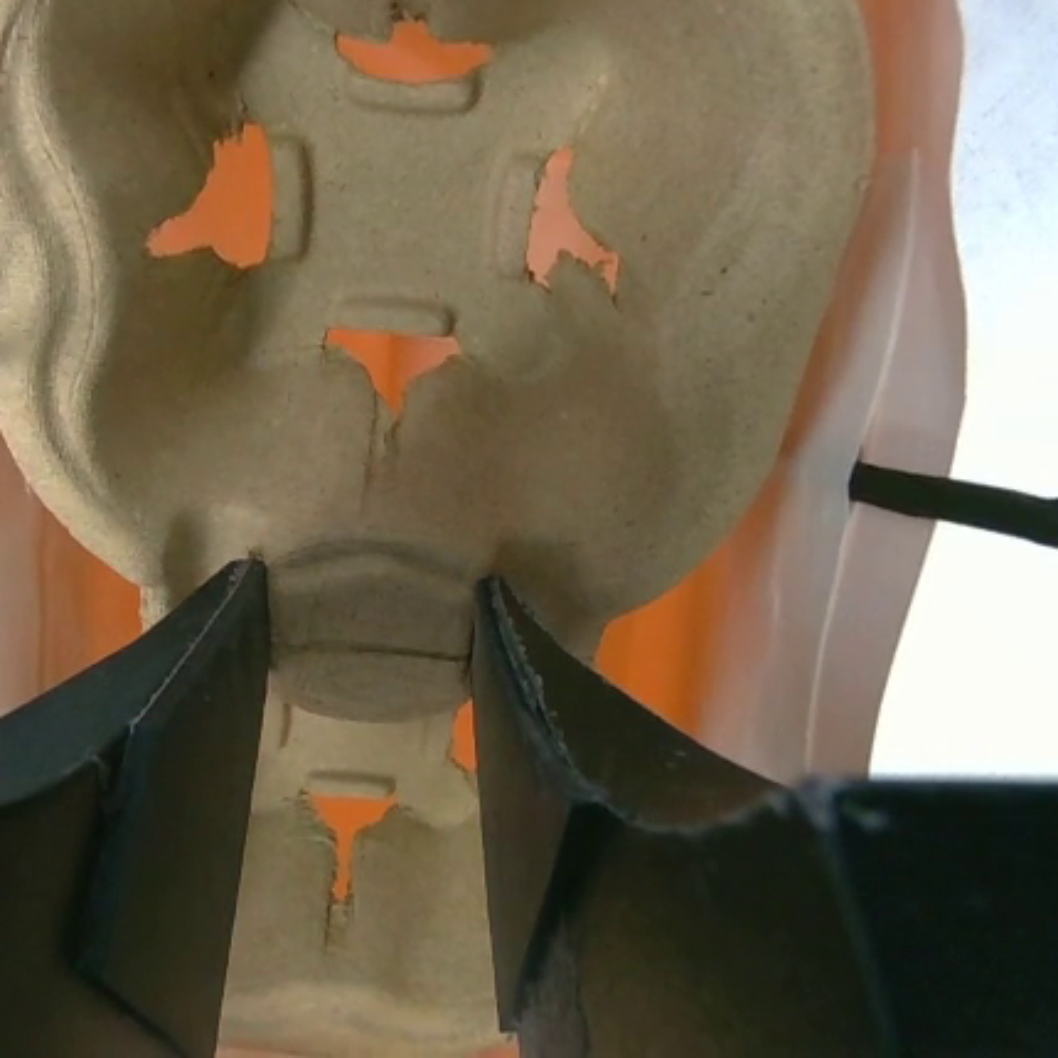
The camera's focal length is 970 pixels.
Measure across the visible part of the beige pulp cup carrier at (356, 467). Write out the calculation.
Physical size ≈ 10.0 cm
Edges: (20, 467), (768, 467)
Apparent size = 768 − 20 = 748 px
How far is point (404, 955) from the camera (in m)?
0.19
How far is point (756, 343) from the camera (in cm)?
12.1
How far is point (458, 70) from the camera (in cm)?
13.5
